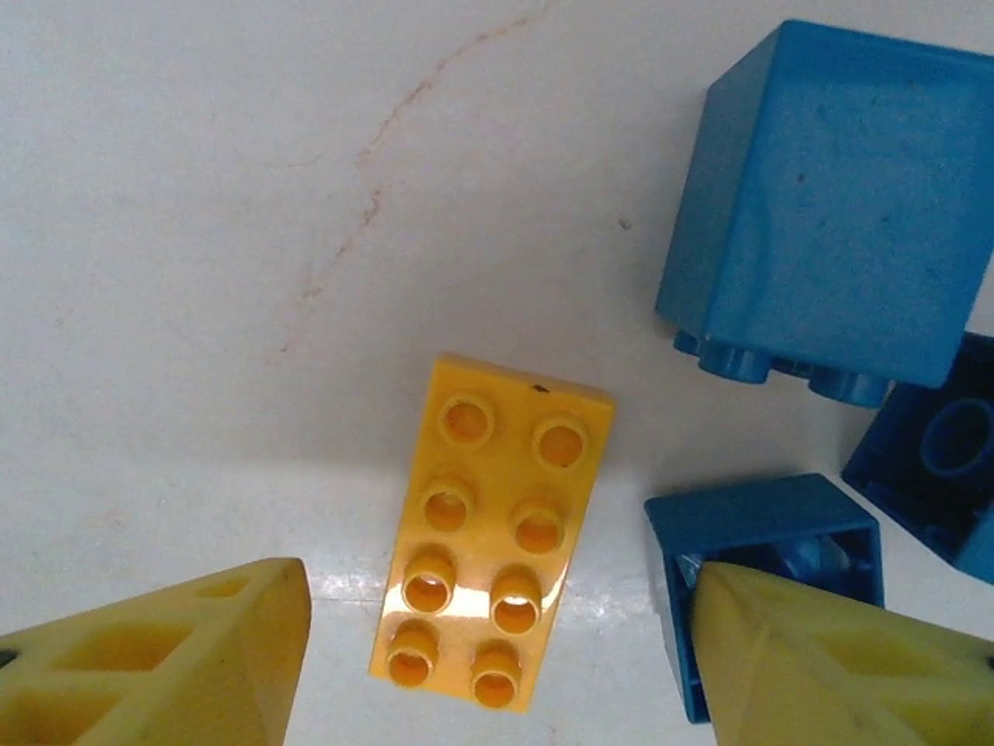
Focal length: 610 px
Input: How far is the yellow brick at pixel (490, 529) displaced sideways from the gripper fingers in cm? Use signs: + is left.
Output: 0.2
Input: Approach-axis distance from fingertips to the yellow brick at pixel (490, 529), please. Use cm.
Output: 1.6
